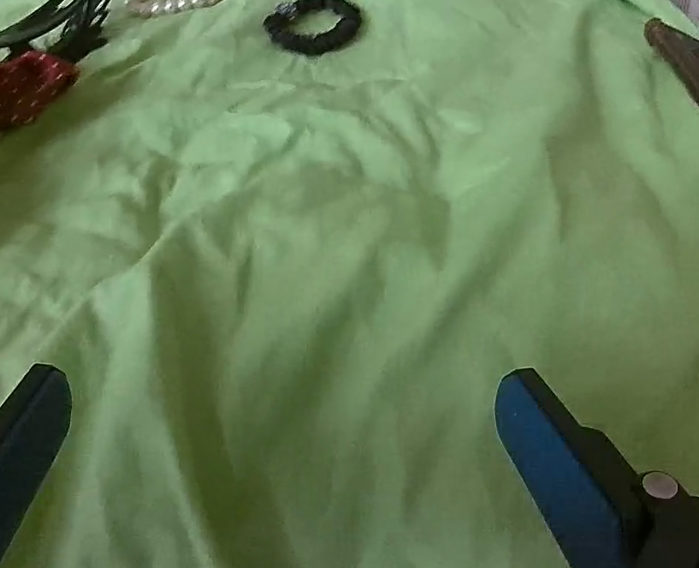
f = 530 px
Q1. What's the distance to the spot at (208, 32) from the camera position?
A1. From the lens, the spot at (208, 32) is about 0.269 meters away.

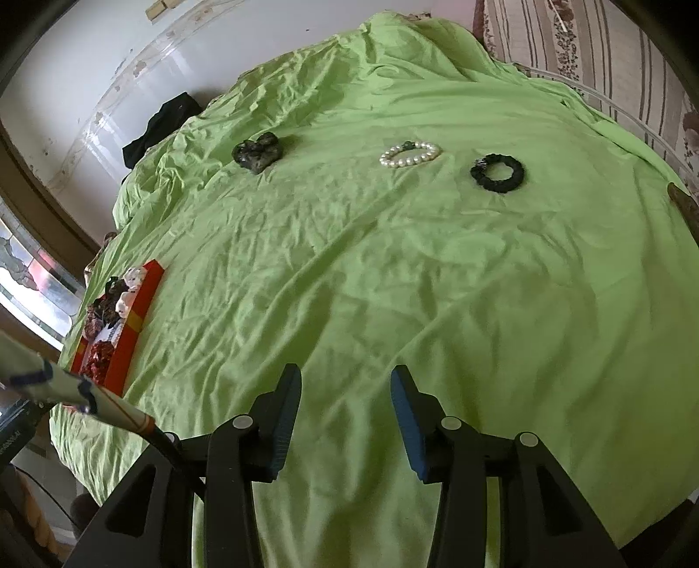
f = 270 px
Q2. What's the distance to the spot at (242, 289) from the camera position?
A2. From the lens, the spot at (242, 289) is about 0.259 meters away.

